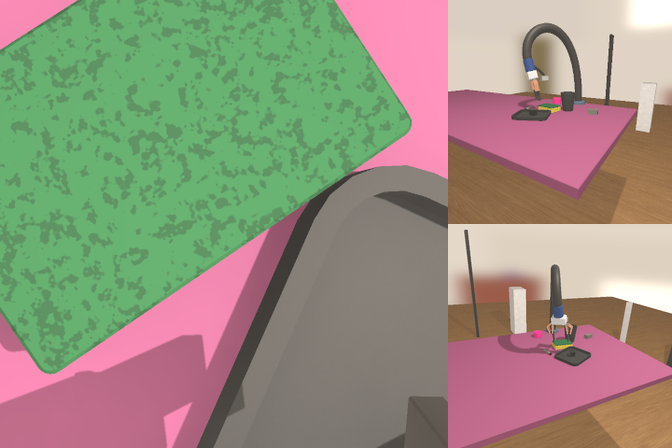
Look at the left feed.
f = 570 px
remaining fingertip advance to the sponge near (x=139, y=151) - 4.4cm.
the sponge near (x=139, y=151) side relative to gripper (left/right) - Left.
